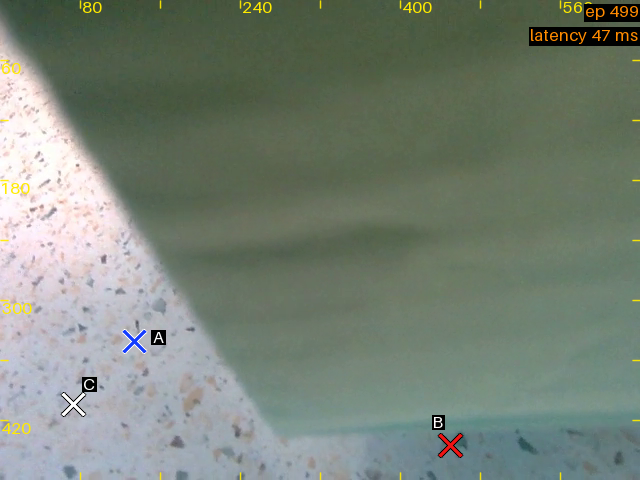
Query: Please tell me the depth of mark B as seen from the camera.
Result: 6.7 cm.
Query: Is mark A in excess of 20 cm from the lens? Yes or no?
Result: No.
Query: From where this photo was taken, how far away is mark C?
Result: 9.2 cm.
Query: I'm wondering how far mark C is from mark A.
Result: 2.0 cm.
